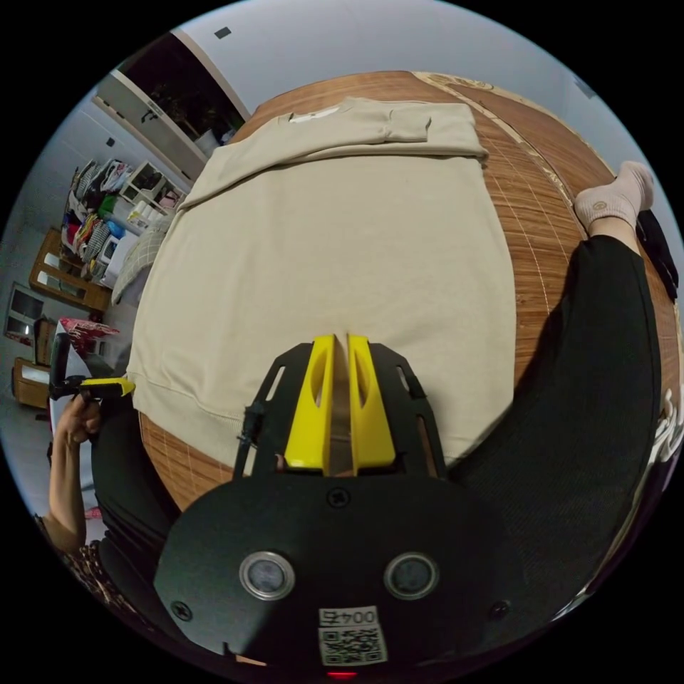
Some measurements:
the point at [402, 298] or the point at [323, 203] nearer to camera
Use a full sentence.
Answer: Checking the point at [402, 298] against the point at [323, 203], the one with less depth is the point at [402, 298].
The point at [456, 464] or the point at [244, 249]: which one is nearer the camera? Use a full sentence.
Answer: Of the two, the point at [456, 464] and the point at [244, 249], the one nearest the camera is the point at [456, 464].
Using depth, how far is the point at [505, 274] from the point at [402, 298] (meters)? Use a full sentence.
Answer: The distance from the point at [505, 274] to the point at [402, 298] is 0.105 m.
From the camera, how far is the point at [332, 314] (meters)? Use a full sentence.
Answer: Relative to the camera, the point at [332, 314] sits at a depth of 0.179 m.
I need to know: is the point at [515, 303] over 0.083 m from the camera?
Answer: yes
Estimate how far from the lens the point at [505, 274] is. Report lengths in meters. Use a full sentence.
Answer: Relative to the camera, the point at [505, 274] sits at a depth of 0.142 m.
